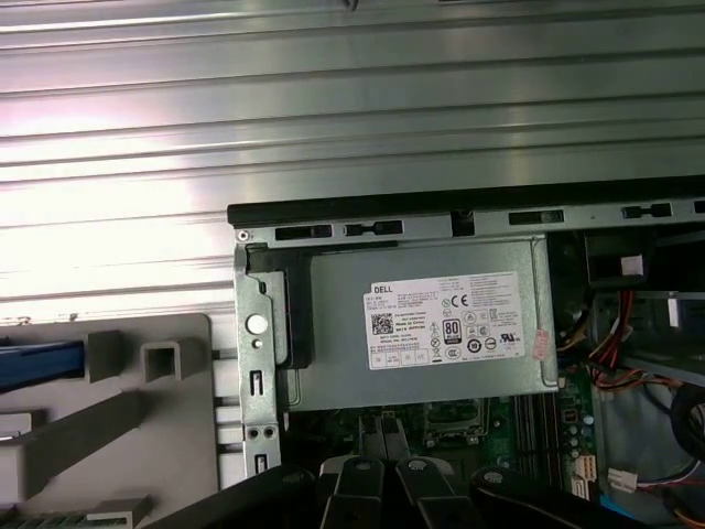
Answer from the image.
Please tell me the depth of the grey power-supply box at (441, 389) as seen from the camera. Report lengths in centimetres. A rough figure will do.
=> 21 cm
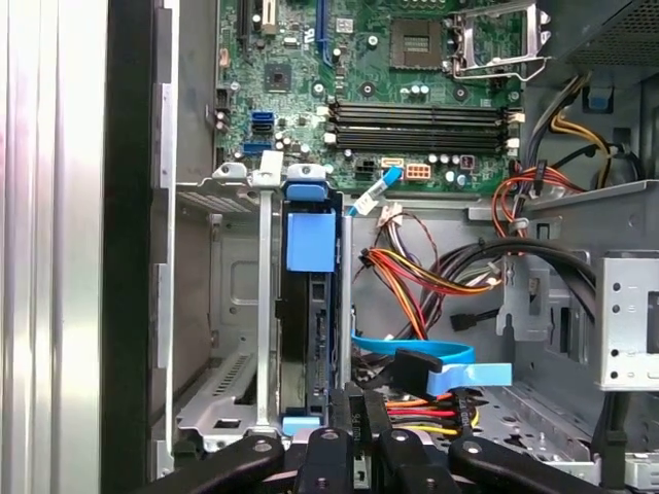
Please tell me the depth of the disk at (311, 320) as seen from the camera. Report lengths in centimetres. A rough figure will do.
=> 19 cm
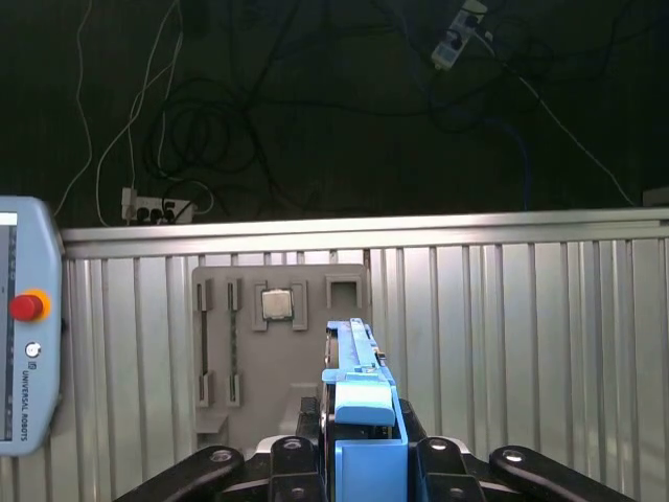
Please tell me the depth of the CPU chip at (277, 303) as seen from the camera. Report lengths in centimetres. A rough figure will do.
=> 47 cm
